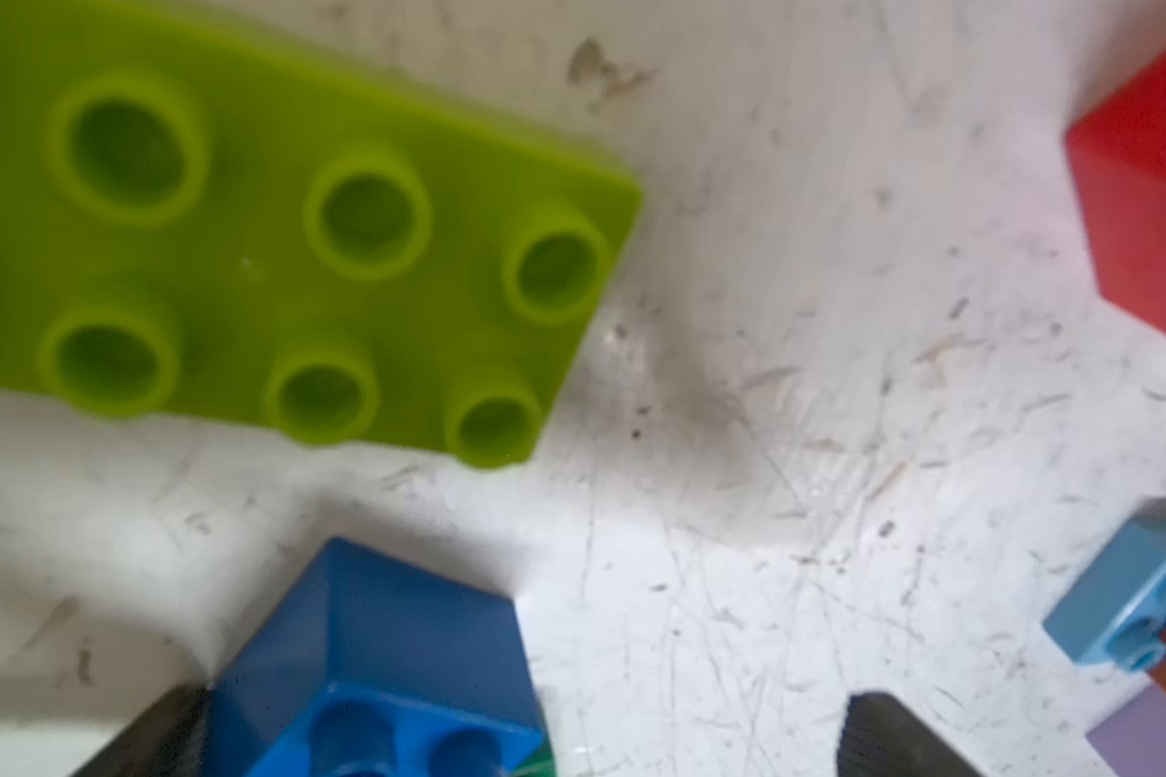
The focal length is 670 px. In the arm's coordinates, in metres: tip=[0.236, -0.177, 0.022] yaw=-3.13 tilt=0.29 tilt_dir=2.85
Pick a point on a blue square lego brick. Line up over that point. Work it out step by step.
Blue square lego brick: pixel (375, 709)
Spot straight below the gripper: (530, 729)
Error right in the image: about -0.019 m
Error up in the image: about 0.019 m
Image right, in the arm's axes = (cos(yaw), sin(yaw)) = (cos(-3.13), sin(-3.13)) = (-1.000, -0.012)
Image up, in the arm's axes = (-sin(yaw), cos(yaw)) = (0.012, -1.000)
Move = error right * image right + error up * image up = -0.019 * (-1.000, -0.012) + 0.019 * (0.012, -1.000) = (0.019, -0.019) m
New position = tip + move = (0.236, -0.177) + (0.019, -0.019) = (0.255, -0.196) m
Length of the move = sqrt(0.019^2 + (-0.019)^2) = 0.027 m
Lined up before moving (within 0.02 m)? 0.027 >= 0.02, so no
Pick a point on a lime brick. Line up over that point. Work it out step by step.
Lime brick: pixel (66, 188)
Spot straight below the gripper: (530, 729)
Error right in the image: about -0.032 m
Error up in the image: about 0.078 m
Image right, in the arm's axes = (cos(yaw), sin(yaw)) = (cos(-3.13), sin(-3.13)) = (-1.000, -0.012)
Image up, in the arm's axes = (-sin(yaw), cos(yaw)) = (0.012, -1.000)
Move = error right * image right + error up * image up = -0.032 * (-1.000, -0.012) + 0.078 * (0.012, -1.000) = (0.033, -0.078) m
New position = tip + move = (0.236, -0.177) + (0.033, -0.078) = (0.269, -0.255) m
Length of the move = sqrt(0.033^2 + (-0.078)^2) = 0.085 m
Lined up before moving (within 0.02 m)? 0.085 >= 0.02, so no
